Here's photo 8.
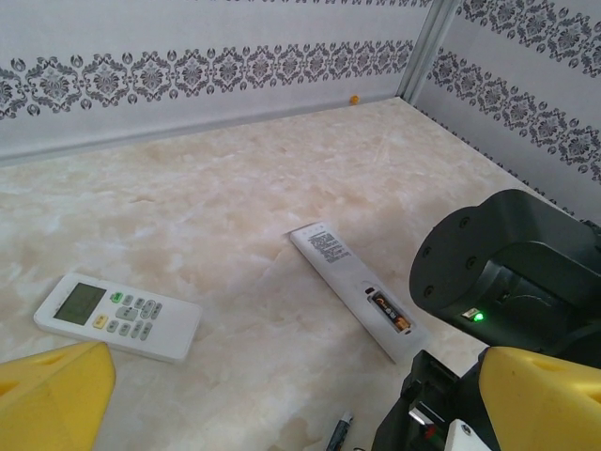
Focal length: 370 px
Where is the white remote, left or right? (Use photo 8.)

left

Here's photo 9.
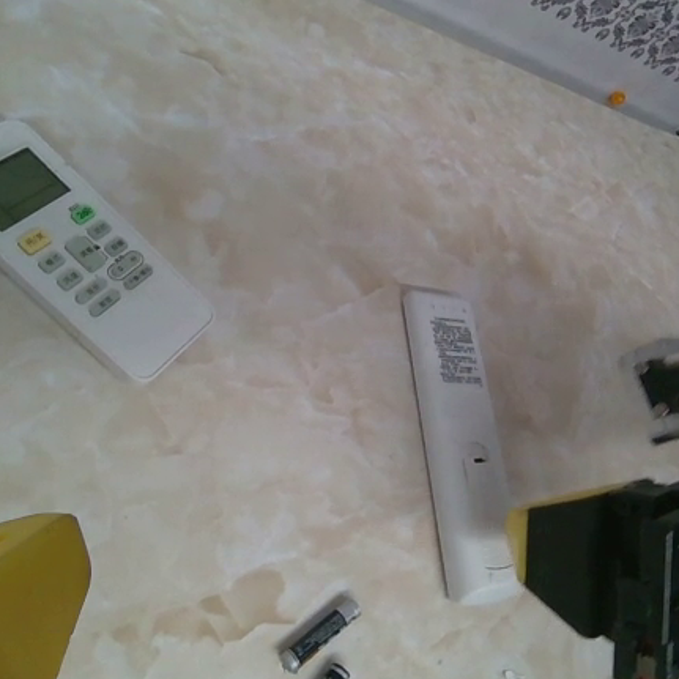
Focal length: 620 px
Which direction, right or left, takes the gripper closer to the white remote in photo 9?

left

